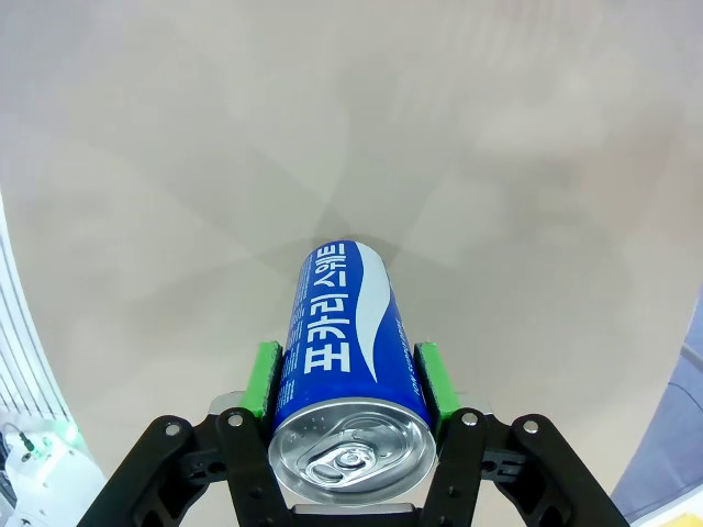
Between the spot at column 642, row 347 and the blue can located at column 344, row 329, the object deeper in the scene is the spot at column 642, row 347.
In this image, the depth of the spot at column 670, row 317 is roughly 28.0 centimetres.
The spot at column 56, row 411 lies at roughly 44.0 centimetres from the camera.
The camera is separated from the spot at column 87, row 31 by 17.7 centimetres.
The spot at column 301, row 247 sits 23.9 centimetres from the camera.
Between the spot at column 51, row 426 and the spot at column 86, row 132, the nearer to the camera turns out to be the spot at column 86, row 132.
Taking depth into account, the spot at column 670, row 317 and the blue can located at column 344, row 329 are 33.3 centimetres apart.
